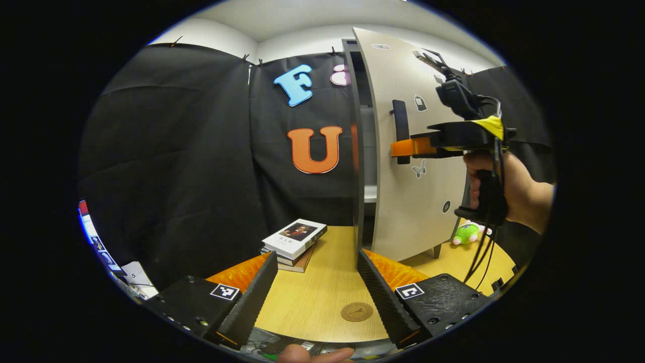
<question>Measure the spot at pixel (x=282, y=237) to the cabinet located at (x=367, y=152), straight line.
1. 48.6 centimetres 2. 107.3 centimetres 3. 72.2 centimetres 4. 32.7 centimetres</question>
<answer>1. 48.6 centimetres</answer>
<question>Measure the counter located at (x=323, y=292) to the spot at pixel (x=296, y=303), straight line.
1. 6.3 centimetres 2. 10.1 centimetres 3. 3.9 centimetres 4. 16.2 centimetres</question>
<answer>2. 10.1 centimetres</answer>
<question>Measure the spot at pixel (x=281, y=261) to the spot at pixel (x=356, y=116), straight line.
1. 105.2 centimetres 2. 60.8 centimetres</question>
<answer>2. 60.8 centimetres</answer>
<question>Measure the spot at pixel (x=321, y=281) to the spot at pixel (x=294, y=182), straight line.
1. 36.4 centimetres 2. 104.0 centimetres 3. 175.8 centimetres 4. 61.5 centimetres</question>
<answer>4. 61.5 centimetres</answer>
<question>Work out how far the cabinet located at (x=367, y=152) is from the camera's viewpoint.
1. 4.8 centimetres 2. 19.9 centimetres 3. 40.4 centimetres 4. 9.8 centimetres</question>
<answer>3. 40.4 centimetres</answer>
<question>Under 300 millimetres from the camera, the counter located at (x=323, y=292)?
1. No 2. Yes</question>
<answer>1. No</answer>
